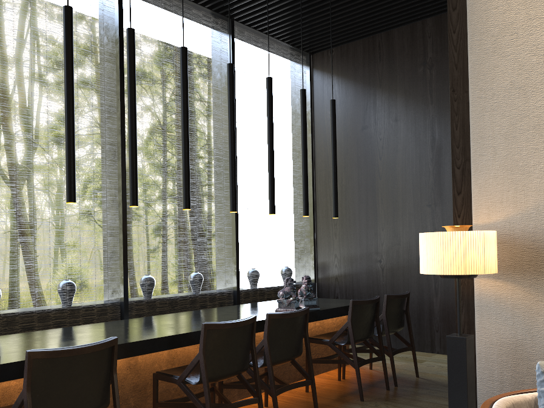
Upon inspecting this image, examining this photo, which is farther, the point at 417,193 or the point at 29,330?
the point at 417,193

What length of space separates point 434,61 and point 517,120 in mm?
3803

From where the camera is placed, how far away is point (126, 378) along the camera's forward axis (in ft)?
11.8

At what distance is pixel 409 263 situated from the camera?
6402 millimetres

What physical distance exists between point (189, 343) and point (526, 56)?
8.74 ft

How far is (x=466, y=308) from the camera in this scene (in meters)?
2.91

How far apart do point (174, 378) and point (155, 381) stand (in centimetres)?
19

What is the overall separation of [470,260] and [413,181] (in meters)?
4.04

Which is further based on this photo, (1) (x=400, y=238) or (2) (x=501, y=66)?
(1) (x=400, y=238)

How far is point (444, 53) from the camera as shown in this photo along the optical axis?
629 centimetres

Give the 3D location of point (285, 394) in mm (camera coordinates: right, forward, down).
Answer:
(120, 4533, 1645)

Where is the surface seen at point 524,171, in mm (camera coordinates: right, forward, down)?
(1305, 2764, -165)

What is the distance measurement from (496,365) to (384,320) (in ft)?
6.64

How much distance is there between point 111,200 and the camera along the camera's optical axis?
5082 millimetres

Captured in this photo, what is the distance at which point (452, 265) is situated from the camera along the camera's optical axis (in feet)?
8.29

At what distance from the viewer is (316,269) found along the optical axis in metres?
7.31

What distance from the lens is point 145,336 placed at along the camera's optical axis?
3479mm

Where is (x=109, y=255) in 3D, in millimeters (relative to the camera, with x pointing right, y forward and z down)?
(-1515, 5016, 483)

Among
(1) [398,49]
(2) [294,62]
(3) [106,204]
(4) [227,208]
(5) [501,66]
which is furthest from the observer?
(2) [294,62]

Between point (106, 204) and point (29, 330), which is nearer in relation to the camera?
point (29, 330)

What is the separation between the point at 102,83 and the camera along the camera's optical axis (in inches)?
202

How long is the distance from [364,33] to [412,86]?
0.98 meters

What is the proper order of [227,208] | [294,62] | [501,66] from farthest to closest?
[294,62] > [227,208] > [501,66]
